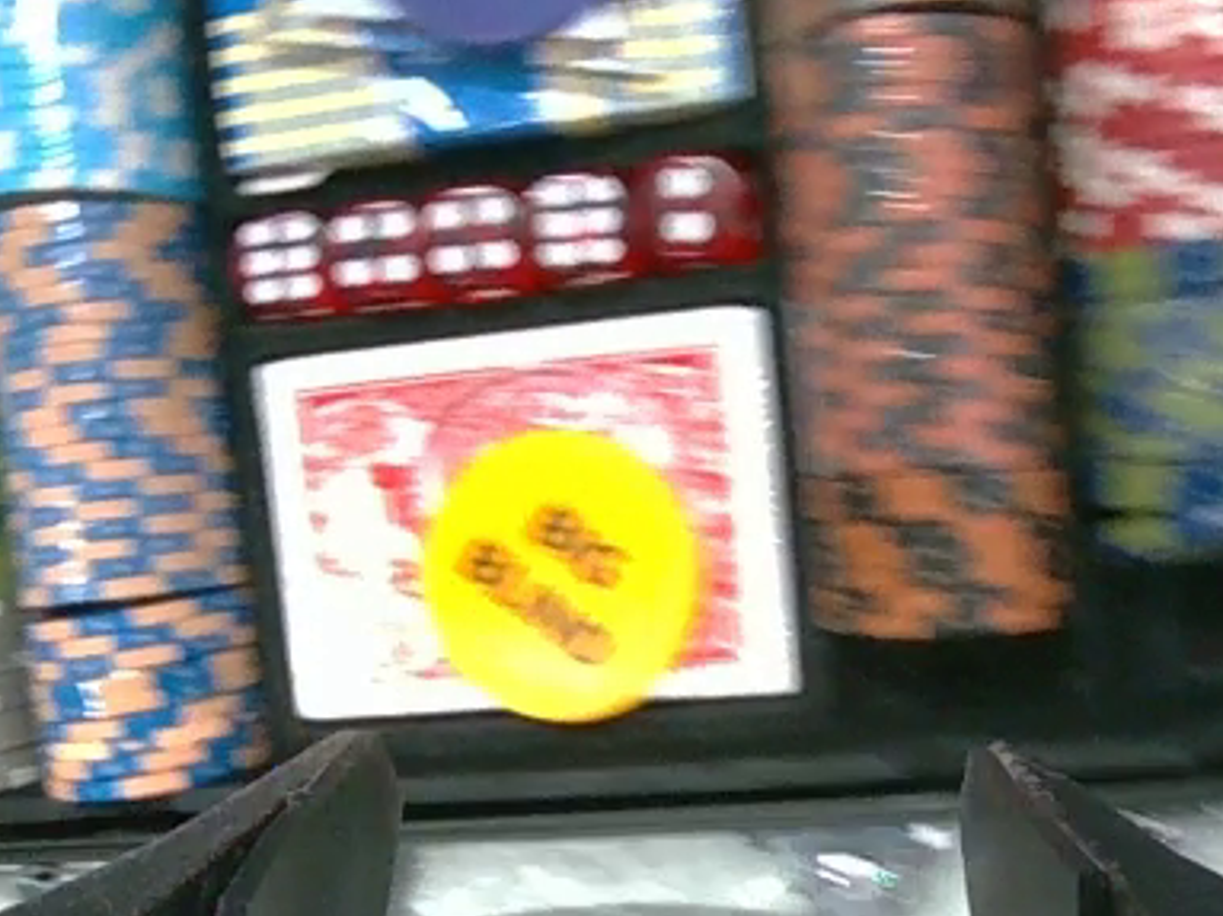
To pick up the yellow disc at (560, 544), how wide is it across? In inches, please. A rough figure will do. 2
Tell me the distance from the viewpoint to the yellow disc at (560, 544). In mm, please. 230
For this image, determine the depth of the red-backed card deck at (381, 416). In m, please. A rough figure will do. 0.24
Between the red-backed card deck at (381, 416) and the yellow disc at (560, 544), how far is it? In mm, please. 42
